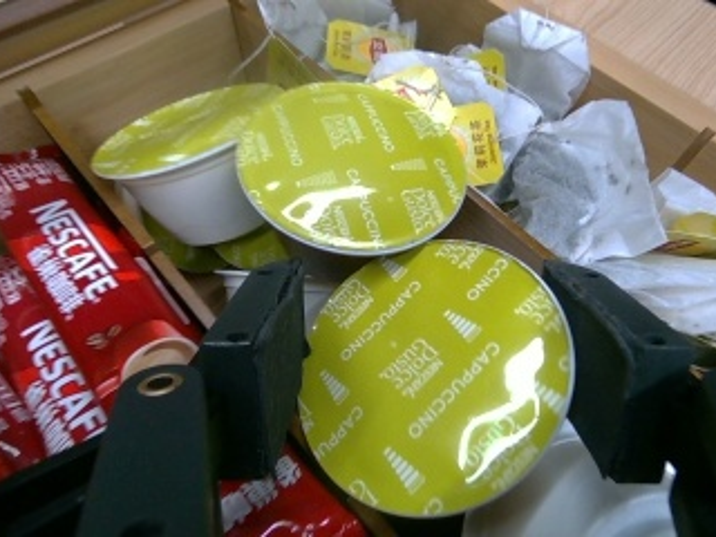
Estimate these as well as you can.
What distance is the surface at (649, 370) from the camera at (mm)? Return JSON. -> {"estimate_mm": 62}
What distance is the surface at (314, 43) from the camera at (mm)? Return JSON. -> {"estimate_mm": 171}
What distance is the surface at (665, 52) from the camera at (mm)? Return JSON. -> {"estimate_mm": 268}
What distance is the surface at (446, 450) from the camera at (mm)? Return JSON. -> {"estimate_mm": 71}
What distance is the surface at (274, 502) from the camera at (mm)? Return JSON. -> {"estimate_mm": 82}
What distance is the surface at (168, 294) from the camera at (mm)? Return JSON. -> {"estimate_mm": 111}
